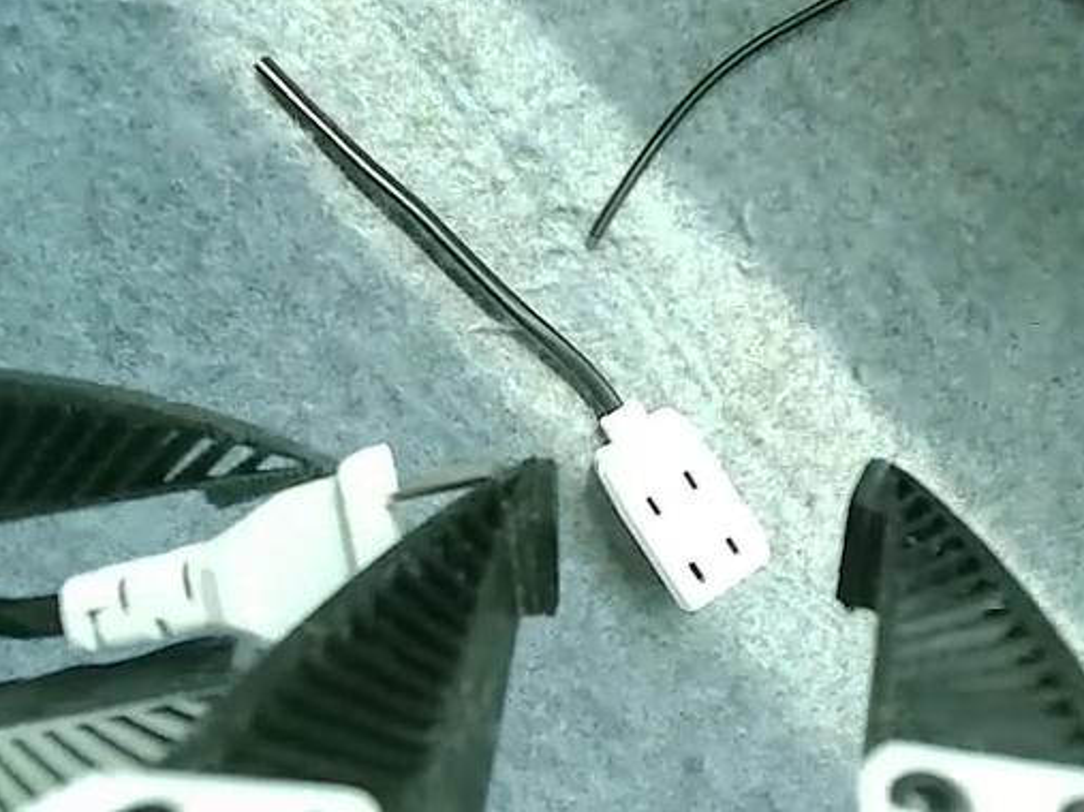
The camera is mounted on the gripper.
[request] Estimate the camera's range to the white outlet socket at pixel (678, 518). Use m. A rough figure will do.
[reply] 0.25
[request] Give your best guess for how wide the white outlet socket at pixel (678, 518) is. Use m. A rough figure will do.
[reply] 0.03
